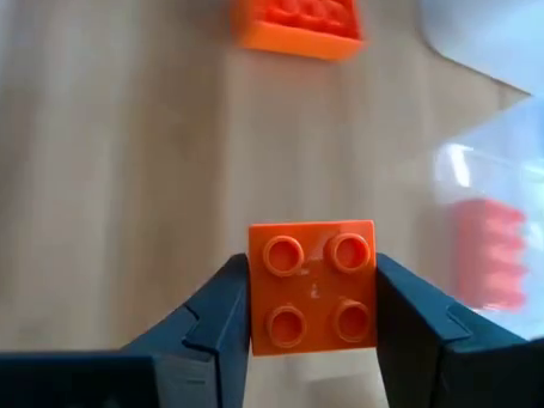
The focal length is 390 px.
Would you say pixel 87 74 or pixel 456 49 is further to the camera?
pixel 456 49

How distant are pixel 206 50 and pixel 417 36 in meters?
0.161

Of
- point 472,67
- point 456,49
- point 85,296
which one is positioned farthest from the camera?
point 472,67

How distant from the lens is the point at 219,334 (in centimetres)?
6.5

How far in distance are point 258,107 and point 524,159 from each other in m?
0.235

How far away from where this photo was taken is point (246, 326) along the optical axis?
9.0 centimetres

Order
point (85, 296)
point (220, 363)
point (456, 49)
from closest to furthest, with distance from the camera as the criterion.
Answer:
point (220, 363), point (85, 296), point (456, 49)

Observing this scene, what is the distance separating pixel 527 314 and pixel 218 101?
254 mm

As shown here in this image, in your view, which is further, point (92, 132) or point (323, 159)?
point (323, 159)

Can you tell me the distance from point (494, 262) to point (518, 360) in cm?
20.0

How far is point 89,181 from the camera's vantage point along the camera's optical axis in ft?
0.471

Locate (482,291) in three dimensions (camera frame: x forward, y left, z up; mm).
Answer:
(221, -121, -50)

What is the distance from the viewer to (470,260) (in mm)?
227

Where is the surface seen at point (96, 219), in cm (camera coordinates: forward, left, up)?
(14.2, 6.5, -0.6)

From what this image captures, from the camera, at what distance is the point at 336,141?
209mm

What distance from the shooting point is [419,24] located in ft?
0.872

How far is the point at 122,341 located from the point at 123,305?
0.50 inches

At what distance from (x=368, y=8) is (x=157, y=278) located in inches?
8.16

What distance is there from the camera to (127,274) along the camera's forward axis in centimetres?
14.4

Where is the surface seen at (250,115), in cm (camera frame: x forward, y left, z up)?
(18.4, 1.0, 4.2)

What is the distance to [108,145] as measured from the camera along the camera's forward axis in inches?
5.88

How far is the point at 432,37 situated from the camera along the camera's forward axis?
0.263 m

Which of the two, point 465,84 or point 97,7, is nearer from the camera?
point 97,7
